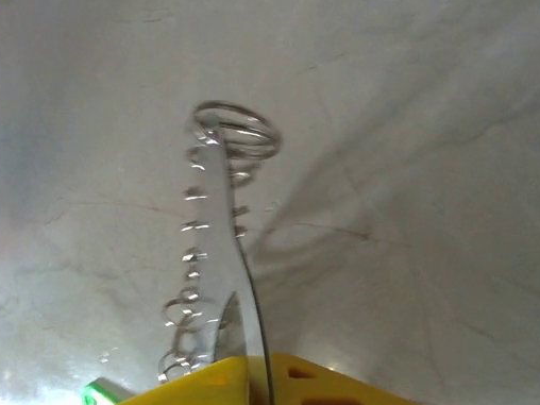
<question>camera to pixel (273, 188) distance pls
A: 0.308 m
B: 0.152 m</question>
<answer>B</answer>
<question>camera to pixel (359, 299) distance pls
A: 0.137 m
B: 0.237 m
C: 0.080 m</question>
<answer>A</answer>
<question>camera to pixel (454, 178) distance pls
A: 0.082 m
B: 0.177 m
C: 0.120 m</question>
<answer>C</answer>
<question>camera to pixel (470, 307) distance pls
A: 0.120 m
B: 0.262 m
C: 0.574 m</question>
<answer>A</answer>
